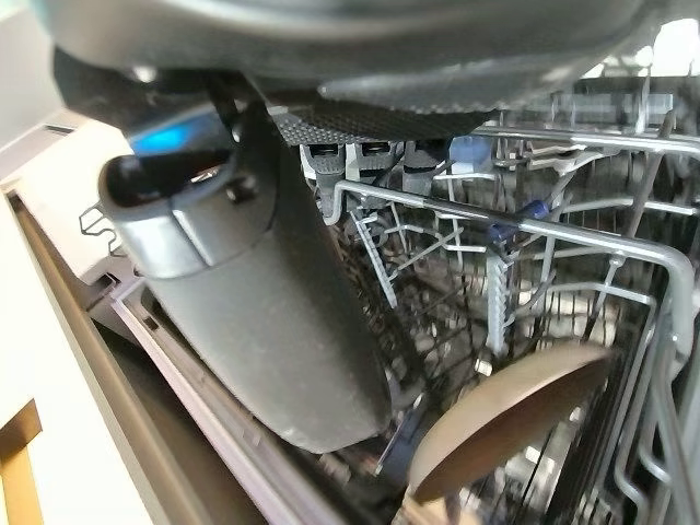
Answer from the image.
lens-to-surface at (256, 387) distance: 0.073 metres
the surface at (310, 23) → the surface at (230, 334) length: 0.051 metres
depth at the surface at (137, 218): 0.055 metres
nearest to cam (the surface at (357, 408)|the surface at (230, 334)): the surface at (230, 334)
